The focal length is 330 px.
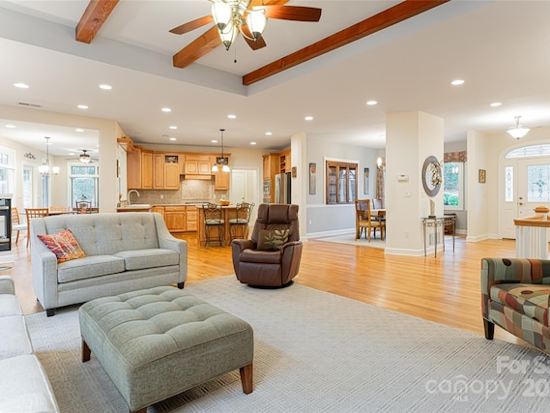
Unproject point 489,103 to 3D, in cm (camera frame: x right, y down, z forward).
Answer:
(367, -177, 547)

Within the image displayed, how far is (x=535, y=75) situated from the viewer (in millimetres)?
4219

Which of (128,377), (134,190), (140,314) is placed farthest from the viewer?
(134,190)

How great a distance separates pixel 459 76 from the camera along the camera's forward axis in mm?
4246

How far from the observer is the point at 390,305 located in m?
3.26

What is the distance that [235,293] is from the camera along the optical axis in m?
3.74

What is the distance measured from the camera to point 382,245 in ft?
23.4

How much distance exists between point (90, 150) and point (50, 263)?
9006mm

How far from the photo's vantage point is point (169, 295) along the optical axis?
2269 mm

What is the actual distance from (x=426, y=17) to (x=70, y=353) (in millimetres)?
4047

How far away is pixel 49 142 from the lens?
9282 millimetres

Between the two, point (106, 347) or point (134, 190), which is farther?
point (134, 190)

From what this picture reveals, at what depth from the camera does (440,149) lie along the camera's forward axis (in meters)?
6.57

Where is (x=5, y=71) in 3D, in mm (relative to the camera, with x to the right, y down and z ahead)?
(-3337, -1678, 4197)

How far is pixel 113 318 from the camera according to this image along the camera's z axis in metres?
1.85

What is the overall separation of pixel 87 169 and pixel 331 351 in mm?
12771

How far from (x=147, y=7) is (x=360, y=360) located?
360cm

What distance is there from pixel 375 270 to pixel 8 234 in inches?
244

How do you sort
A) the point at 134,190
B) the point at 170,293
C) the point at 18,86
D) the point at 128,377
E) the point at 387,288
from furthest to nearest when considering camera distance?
1. the point at 134,190
2. the point at 18,86
3. the point at 387,288
4. the point at 170,293
5. the point at 128,377

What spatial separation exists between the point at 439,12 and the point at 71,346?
4121 millimetres

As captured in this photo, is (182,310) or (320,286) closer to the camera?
(182,310)

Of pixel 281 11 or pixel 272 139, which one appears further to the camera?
pixel 272 139

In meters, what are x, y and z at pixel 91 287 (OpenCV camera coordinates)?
(-1.79, 0.80, 3.28)
